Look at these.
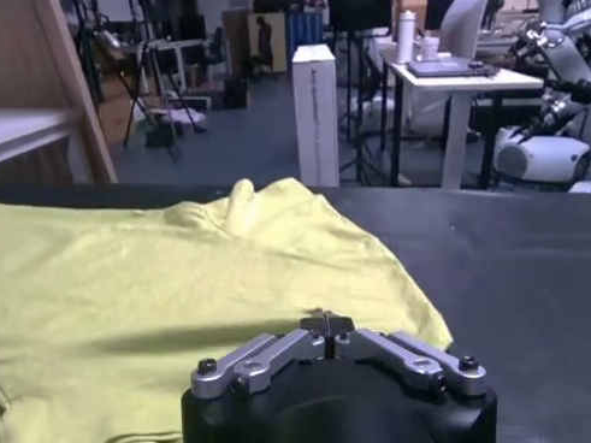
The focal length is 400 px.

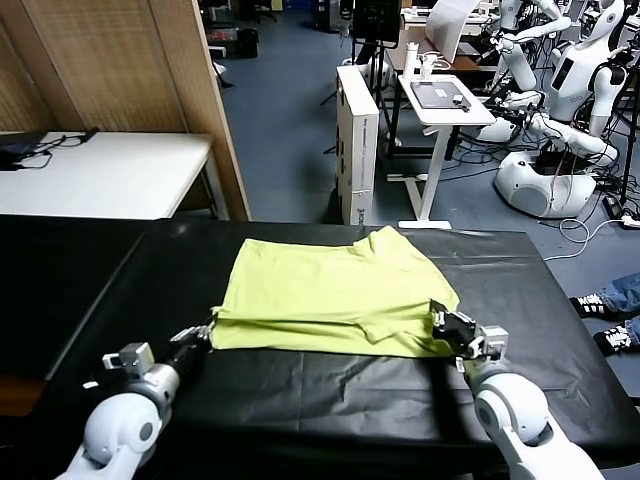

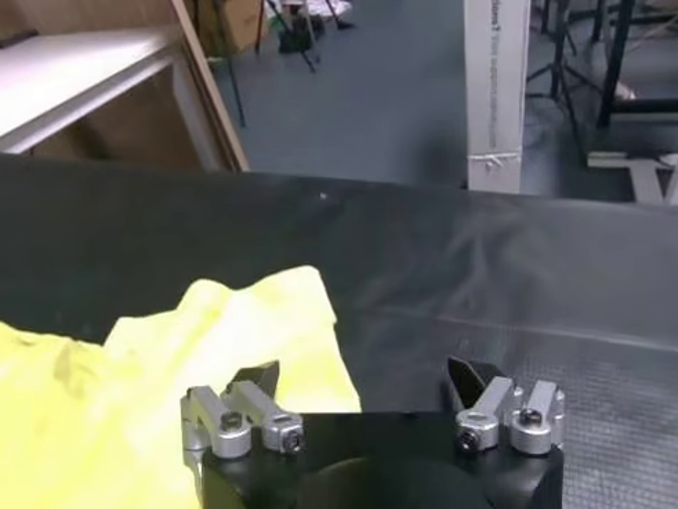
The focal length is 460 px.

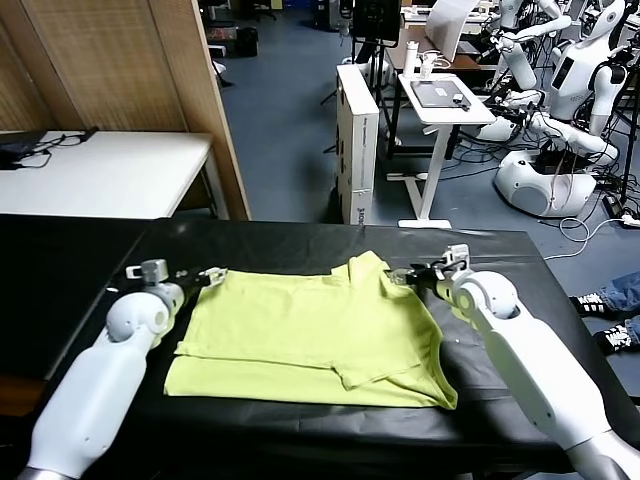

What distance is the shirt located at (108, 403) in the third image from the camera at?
25.7 centimetres
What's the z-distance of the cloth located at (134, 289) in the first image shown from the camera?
33.7 centimetres
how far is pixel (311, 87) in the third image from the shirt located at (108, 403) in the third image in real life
281.4 centimetres
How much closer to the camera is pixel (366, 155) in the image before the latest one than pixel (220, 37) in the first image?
402.4 centimetres
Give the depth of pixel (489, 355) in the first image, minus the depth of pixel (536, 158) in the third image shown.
-147.6 centimetres
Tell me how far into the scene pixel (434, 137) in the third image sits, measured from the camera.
212.1 centimetres
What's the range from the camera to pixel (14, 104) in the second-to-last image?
80.5 centimetres
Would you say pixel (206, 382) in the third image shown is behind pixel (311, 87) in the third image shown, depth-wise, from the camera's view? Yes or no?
no
